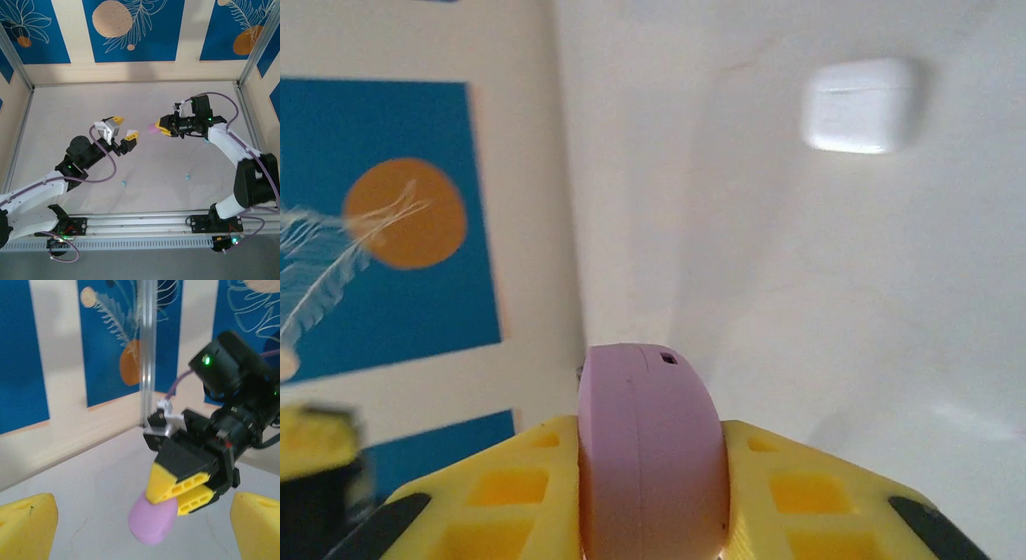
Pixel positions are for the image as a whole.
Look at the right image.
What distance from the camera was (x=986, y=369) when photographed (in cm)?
20.7

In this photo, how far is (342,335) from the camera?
0.67 m

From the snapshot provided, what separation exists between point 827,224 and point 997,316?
10.4 centimetres

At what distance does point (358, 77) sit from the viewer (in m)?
0.62

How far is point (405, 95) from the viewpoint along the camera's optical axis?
64.7cm

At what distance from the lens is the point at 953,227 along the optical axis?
212 mm

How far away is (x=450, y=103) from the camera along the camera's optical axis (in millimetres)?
674

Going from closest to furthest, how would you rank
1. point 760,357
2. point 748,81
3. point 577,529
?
1. point 577,529
2. point 748,81
3. point 760,357

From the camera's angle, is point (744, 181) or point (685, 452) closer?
point (685, 452)

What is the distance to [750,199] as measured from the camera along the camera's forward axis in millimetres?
340

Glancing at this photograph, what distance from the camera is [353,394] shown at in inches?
27.01

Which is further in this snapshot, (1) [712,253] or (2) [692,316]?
(2) [692,316]

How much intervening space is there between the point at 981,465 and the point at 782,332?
0.457ft

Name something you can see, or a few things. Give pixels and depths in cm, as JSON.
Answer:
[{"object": "pink charging case", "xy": [651, 455], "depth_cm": 7.4}, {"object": "white case", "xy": [859, 105], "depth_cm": 22.3}]

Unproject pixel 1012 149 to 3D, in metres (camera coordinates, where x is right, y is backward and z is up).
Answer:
(0.148, -0.186, 0.053)

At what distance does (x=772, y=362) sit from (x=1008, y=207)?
0.19 m

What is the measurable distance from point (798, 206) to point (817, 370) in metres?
0.11

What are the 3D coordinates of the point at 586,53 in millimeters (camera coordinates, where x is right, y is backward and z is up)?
(-84, -590, 294)
